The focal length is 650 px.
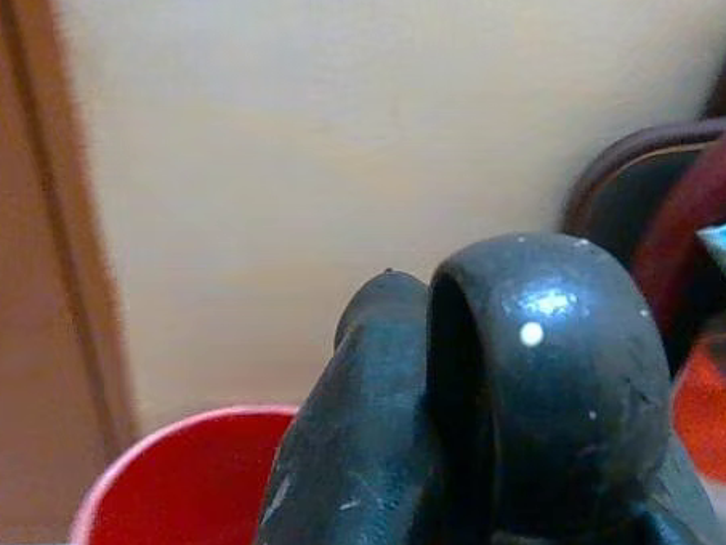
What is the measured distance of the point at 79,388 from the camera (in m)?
0.69

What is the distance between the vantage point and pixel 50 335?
25.52 inches

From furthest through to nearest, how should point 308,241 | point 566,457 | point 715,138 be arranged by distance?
point 308,241 > point 715,138 > point 566,457

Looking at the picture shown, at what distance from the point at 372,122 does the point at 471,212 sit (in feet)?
0.40

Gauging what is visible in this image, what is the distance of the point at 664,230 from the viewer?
18.30 inches

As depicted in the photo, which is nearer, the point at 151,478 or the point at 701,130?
the point at 701,130

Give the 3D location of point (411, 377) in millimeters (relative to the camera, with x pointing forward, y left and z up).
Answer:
(66, -5, -11)

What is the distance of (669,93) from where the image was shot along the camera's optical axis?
0.51m

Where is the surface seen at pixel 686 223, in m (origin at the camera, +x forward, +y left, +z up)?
(0.451, -0.236, 0.036)

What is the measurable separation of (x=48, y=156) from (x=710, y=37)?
0.54 m

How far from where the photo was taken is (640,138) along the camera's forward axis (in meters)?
0.49

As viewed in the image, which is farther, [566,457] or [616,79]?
[616,79]

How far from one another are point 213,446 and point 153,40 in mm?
411

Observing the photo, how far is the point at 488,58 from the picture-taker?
0.49 meters

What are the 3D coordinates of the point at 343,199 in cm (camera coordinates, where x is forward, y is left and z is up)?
(56.1, 1.6, 6.3)

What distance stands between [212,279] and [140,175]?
0.12 m

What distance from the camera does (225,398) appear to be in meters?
0.70

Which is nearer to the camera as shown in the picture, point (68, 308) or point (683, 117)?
point (683, 117)

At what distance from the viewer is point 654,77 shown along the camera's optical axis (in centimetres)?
50.3

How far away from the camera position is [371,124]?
52.2cm

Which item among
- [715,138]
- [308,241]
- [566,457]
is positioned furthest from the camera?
[308,241]

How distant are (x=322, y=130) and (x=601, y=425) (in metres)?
0.48

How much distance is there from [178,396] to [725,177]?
1.817 ft
